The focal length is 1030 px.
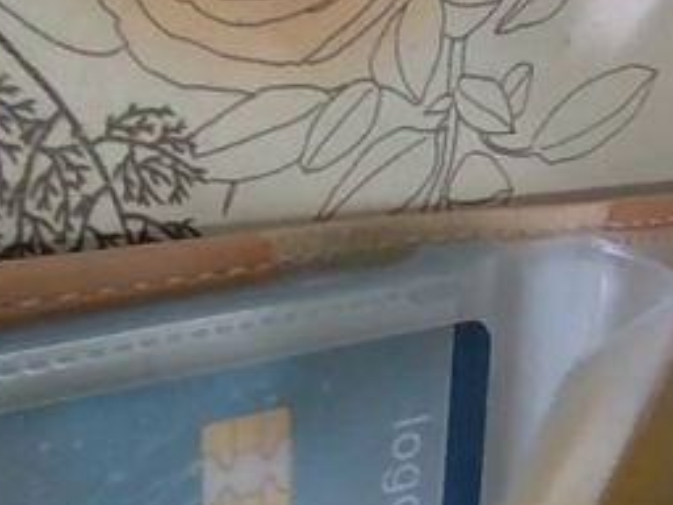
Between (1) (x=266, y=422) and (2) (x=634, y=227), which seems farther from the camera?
(2) (x=634, y=227)

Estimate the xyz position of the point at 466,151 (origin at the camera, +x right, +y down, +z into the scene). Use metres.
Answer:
(0.014, -0.011, 0.111)

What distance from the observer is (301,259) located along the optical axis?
104mm

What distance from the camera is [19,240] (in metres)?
0.09

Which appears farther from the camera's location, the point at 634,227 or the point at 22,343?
the point at 634,227

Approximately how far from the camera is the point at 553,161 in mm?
118

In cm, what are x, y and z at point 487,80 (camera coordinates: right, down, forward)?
(1.6, -1.9, 11.0)

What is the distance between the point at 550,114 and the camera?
11.6 centimetres

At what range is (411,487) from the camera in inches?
4.19

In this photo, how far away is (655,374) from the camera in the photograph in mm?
131

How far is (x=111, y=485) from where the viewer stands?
9.0 centimetres

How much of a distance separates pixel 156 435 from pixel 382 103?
1.53 inches

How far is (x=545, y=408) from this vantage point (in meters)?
0.12

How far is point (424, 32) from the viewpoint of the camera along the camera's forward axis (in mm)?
105

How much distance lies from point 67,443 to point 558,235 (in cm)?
5.9

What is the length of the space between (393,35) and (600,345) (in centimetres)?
4.7

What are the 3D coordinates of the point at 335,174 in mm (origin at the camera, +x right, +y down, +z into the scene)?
(0, -8, 104)

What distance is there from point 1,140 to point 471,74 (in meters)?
0.05

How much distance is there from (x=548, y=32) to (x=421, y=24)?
0.056ft

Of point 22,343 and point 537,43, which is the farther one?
point 537,43
